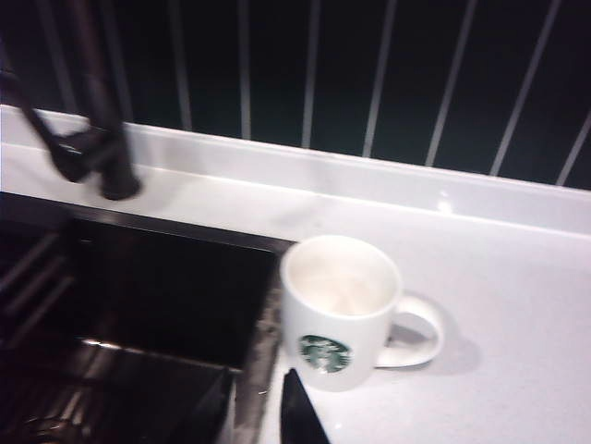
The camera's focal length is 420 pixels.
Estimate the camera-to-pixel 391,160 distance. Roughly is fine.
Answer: 53 centimetres.
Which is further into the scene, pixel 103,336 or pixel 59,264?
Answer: Pixel 103,336.
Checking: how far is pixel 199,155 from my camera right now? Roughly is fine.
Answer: 55 centimetres.
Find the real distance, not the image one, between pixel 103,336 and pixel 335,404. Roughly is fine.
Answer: 38 centimetres.
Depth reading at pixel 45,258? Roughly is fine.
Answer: 46 centimetres.
